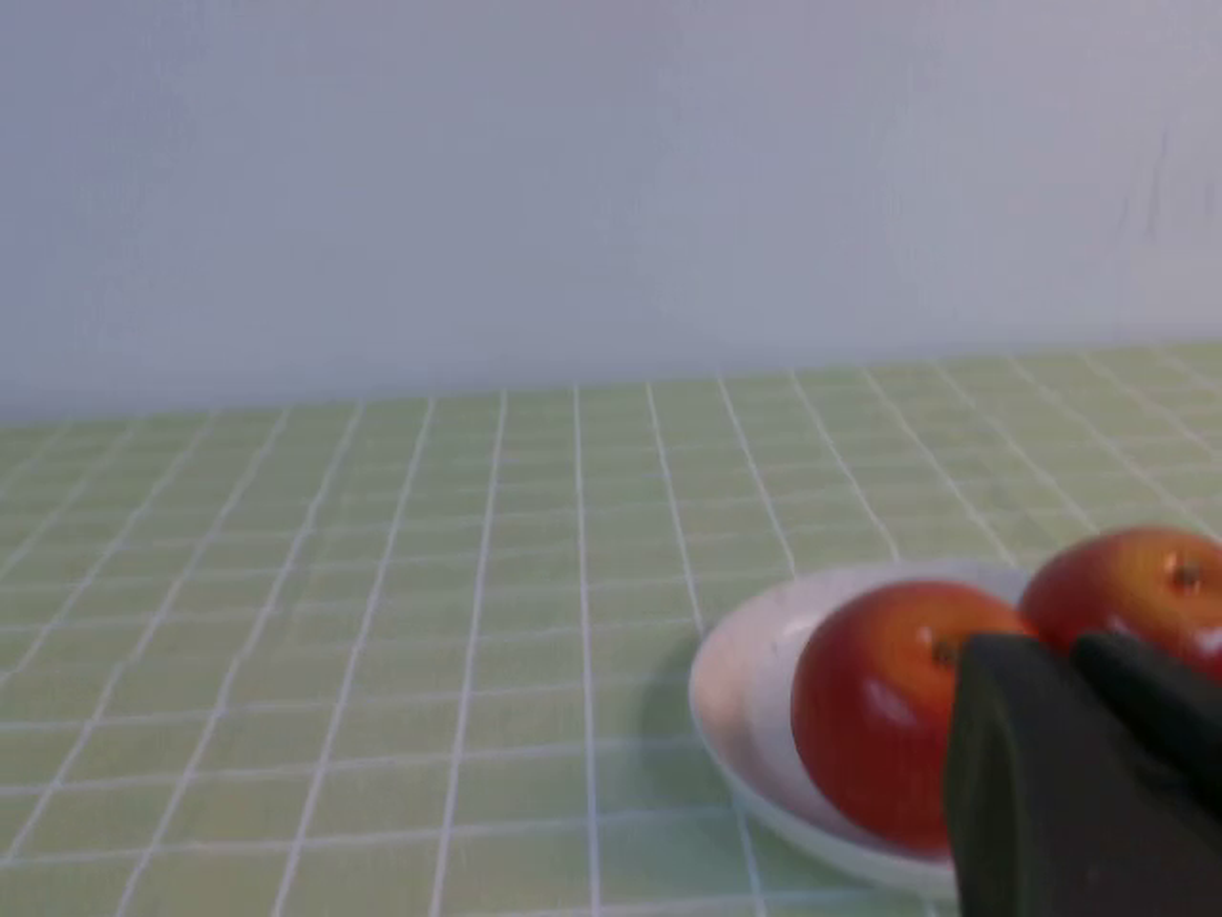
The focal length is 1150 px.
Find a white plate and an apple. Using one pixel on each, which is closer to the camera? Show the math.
White plate: pixel (745, 663), depth ≈ 44.5 cm
Apple: pixel (871, 698), depth ≈ 32.2 cm
Comparison: 32.2 < 44.5
Closer: apple
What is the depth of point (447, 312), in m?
0.746
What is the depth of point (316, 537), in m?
0.589
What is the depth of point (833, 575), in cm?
47.8
